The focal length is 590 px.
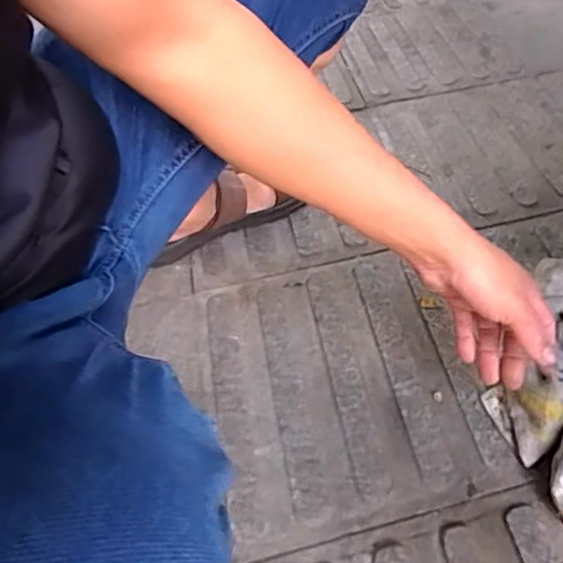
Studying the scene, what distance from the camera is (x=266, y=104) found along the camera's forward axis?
0.371 metres

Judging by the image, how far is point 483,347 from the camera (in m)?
0.513

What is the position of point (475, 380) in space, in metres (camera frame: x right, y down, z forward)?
(0.203, 0.100, 0.617)

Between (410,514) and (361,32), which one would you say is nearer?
(410,514)

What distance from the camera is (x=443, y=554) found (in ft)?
1.743

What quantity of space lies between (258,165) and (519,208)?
18.75 inches

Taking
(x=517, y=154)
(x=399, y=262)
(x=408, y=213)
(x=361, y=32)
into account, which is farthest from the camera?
(x=361, y=32)

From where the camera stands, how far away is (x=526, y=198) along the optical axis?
0.755 meters

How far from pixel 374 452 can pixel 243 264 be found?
278mm

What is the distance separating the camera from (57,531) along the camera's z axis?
5.85 inches

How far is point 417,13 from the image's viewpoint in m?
1.089

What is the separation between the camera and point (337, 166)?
394 millimetres

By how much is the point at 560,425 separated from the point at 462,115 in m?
0.513

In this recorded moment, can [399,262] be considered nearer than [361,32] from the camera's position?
Yes

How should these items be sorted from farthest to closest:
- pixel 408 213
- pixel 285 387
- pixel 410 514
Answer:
pixel 285 387 > pixel 410 514 > pixel 408 213

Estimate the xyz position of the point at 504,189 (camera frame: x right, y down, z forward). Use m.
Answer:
(0.304, -0.125, 0.766)

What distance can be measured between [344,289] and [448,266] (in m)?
0.278

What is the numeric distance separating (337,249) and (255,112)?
395 millimetres

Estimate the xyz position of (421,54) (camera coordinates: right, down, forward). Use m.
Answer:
(0.249, -0.405, 0.987)

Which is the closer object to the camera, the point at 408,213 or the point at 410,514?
the point at 408,213

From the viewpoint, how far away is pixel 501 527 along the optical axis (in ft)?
1.756

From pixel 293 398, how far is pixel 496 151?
0.462 m

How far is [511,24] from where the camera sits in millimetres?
1026
